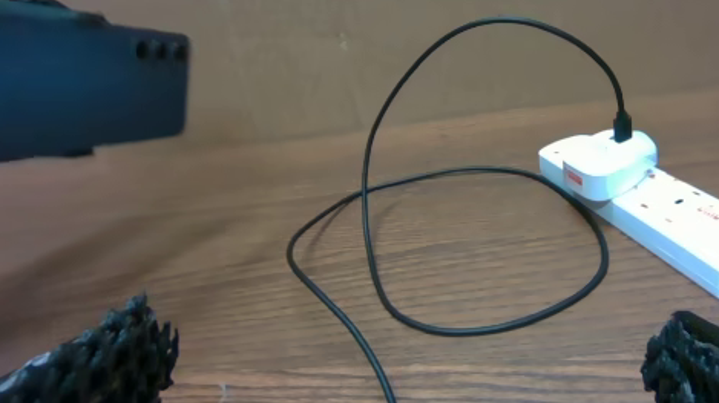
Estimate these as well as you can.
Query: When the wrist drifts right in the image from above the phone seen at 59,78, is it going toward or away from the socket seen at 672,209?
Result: Toward
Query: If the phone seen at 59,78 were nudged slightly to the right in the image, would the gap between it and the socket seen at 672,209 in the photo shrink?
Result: Yes
